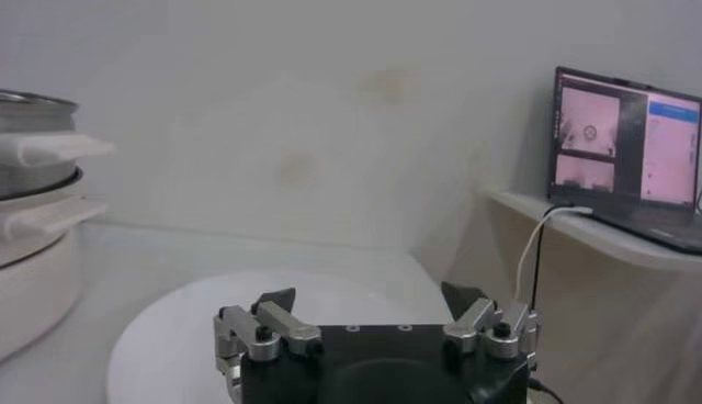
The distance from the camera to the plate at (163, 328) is 0.367 m.
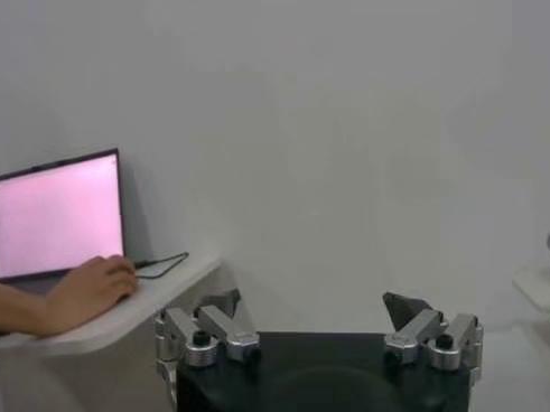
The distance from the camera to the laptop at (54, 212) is 0.827 m.
